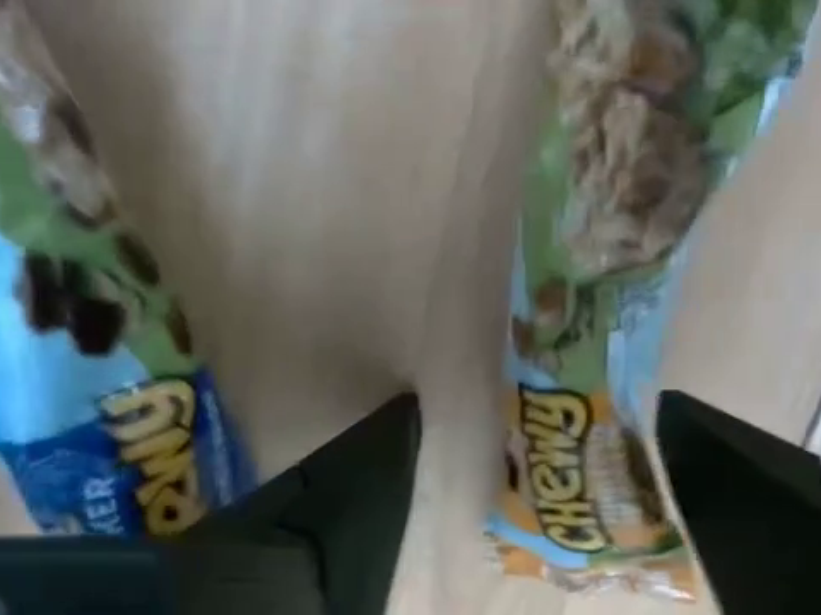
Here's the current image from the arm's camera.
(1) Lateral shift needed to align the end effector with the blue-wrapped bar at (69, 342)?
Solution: Left 6.1 cm
